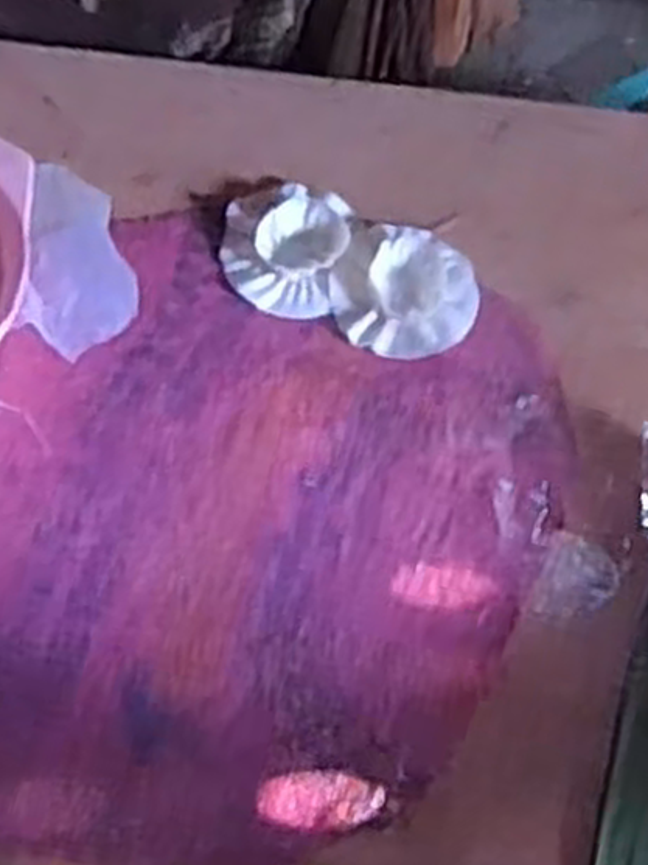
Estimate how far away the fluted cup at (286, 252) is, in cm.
62.8
